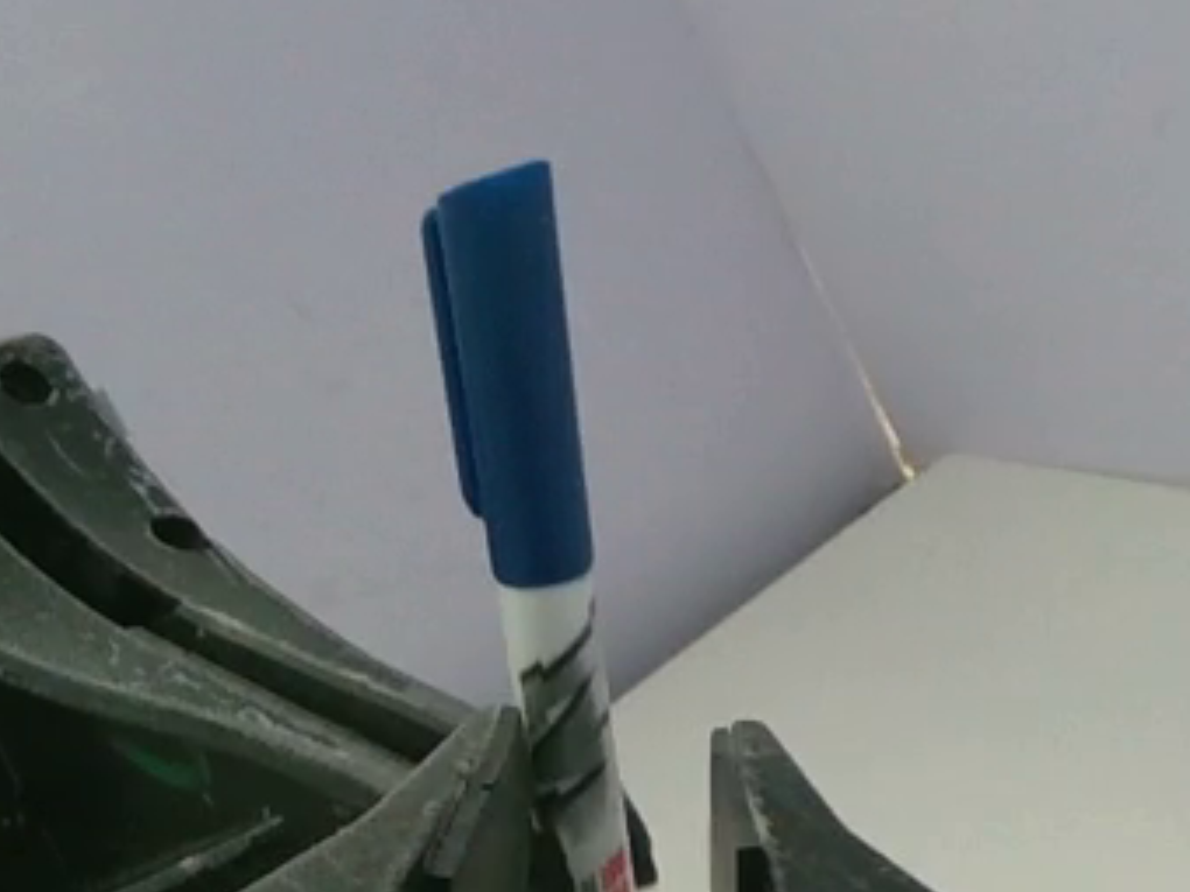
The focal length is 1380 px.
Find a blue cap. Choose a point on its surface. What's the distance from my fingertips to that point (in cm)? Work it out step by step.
Where the fingertips would meet: at (645, 730), depth ~ 14.9 cm
Blue cap: at (488, 236), depth ~ 13.4 cm
Ahead = object depth - fingertip depth = 13.4 - 14.9 = -1.5 cm
Right of the fingertips ~ -1.5 cm
Down from the fingertips ~ -5.0 cm
Total distance = sqrt(ahead**2 + right**2 + down**2) = sqrt((-1.5)**2 + (-1.5)**2 + (-5.0)**2) = 5.4 cm
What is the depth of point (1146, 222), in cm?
67.8
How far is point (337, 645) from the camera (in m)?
0.178
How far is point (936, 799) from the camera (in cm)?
63.6
